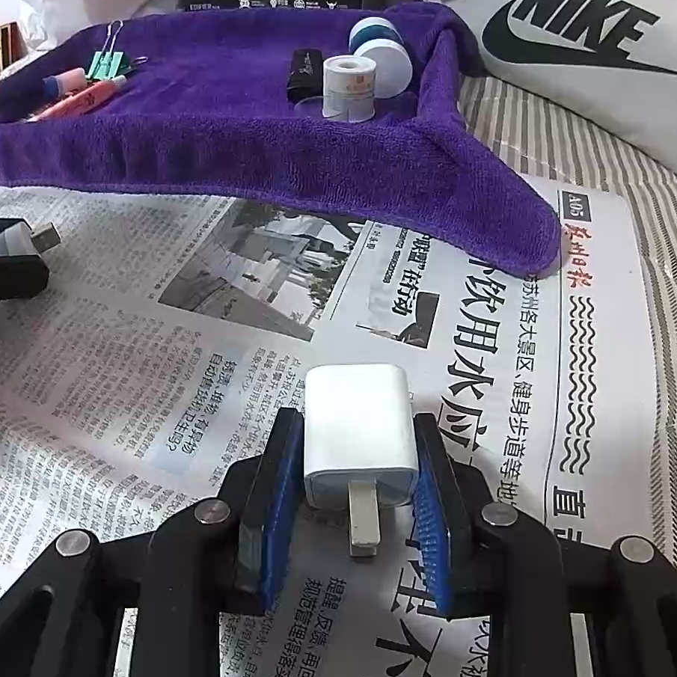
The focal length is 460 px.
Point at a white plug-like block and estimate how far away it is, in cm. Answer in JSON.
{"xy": [360, 446], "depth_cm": 9.8}
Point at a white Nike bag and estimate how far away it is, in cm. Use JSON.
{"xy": [643, 7], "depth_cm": 19.2}
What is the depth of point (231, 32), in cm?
31.6
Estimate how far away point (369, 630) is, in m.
0.088
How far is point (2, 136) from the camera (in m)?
0.188
